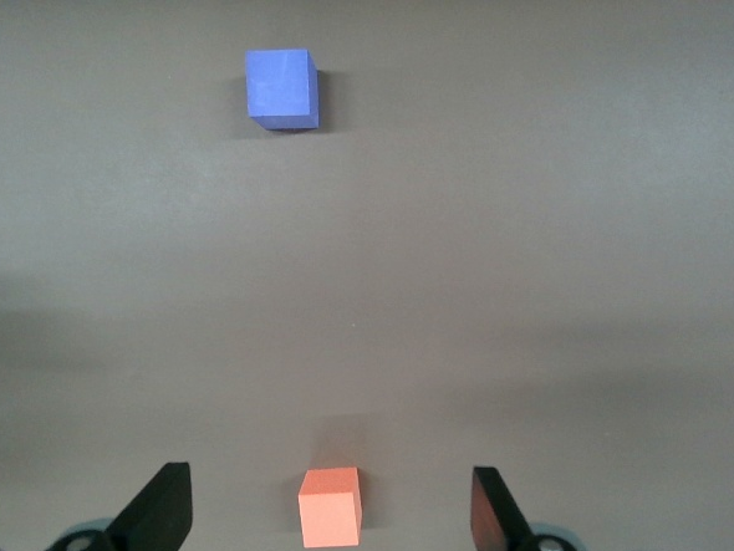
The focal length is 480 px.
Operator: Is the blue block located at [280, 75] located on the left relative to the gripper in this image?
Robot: yes
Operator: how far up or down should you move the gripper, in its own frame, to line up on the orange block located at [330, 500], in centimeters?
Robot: 20 centimeters down
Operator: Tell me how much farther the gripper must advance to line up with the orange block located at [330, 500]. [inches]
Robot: 13 inches
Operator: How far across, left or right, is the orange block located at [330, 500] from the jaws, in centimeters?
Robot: 3 centimeters to the left
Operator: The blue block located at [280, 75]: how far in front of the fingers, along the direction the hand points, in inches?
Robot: 13 inches
